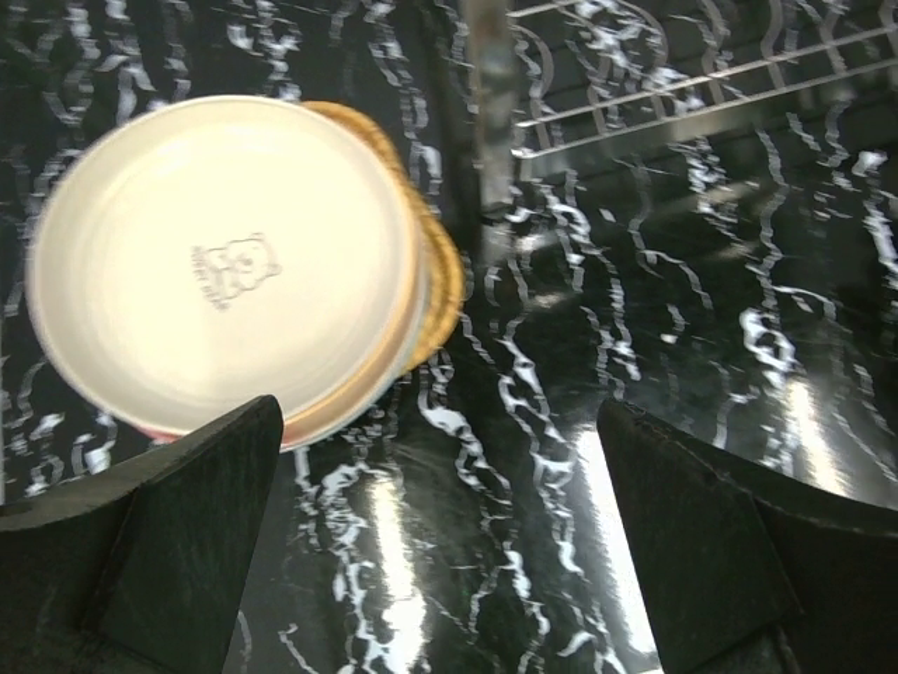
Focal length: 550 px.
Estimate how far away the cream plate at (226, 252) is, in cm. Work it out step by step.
Real span ≈ 20.5 cm
Opposite edges: (28, 292), (415, 231)
Span in the image = sqrt((415 - 28)^2 + (292 - 231)^2) = 392 px
Depth = focal length * real span / span in the image = 550 * 20.5 / 392 = 28.8 cm
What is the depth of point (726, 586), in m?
0.085
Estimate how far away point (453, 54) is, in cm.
41.8
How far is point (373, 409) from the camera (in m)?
0.369
